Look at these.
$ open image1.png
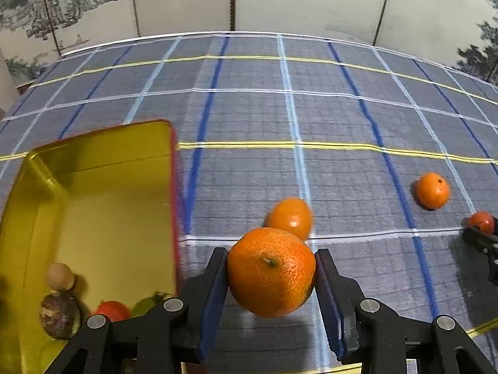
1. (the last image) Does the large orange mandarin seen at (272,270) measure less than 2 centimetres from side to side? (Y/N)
N
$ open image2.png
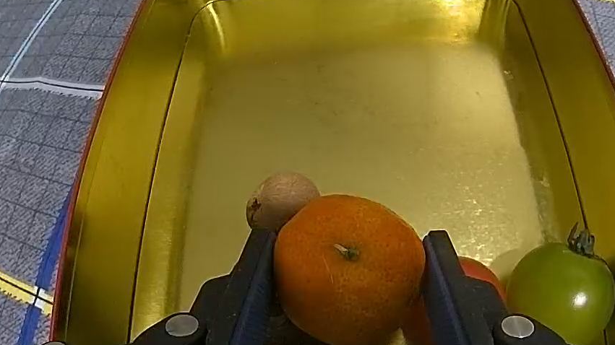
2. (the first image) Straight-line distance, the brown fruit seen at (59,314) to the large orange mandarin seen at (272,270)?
It comes to 16.8 centimetres.
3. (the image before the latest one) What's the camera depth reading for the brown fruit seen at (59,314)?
It's roughly 12.8 centimetres from the lens.
